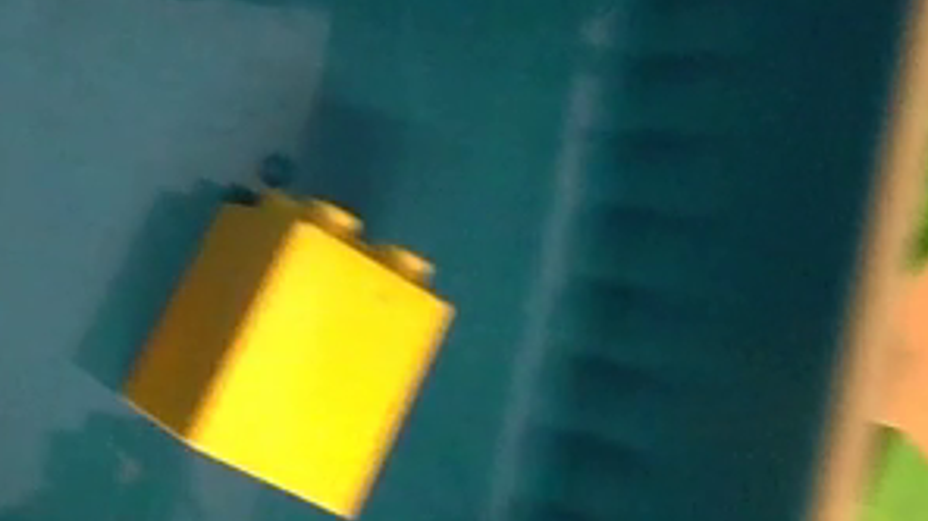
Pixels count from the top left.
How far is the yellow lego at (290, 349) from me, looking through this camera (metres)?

0.189 metres, roughly.

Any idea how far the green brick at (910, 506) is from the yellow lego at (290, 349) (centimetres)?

My estimate is 15.4 centimetres.

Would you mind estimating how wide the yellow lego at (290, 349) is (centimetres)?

Something like 4.4 centimetres.

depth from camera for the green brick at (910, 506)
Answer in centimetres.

26.0 centimetres from the camera.

